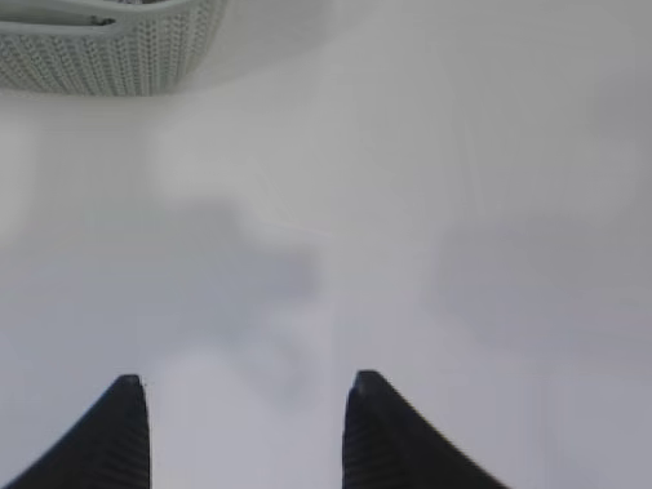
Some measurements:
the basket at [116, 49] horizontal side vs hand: left
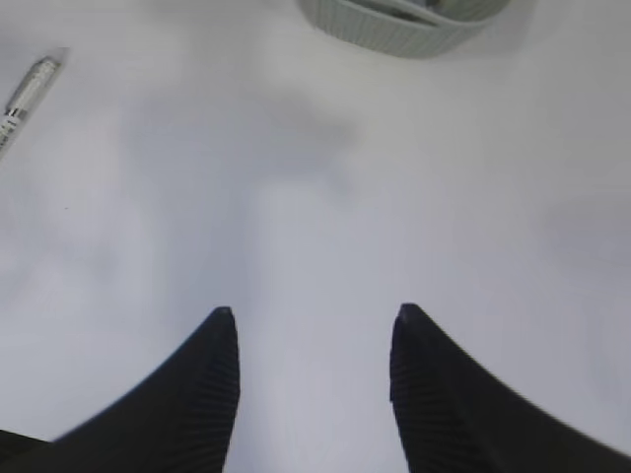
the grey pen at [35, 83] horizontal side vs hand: left
